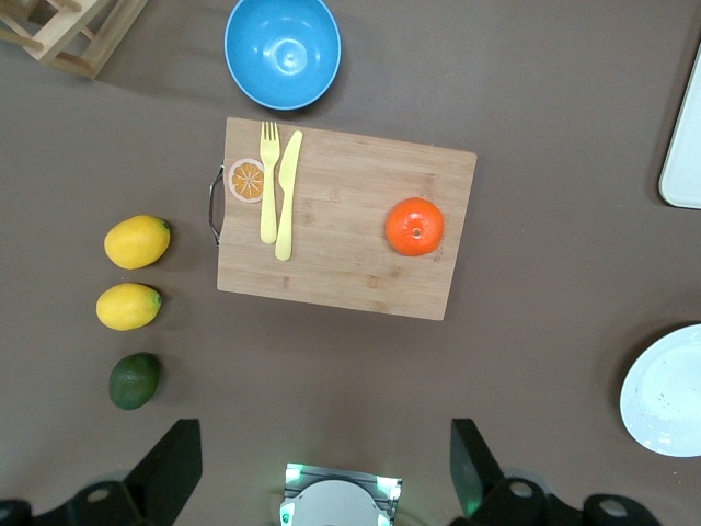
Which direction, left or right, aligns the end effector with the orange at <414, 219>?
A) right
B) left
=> A
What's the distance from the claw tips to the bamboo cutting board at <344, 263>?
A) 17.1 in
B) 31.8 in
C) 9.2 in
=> A
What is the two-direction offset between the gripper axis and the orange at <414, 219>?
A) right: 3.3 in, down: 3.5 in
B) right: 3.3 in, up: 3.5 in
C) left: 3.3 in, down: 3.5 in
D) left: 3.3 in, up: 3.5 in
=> B
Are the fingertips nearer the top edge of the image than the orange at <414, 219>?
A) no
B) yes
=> A
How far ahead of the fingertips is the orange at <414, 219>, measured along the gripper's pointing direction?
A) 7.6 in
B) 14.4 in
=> B
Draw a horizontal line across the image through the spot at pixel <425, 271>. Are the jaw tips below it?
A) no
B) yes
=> B
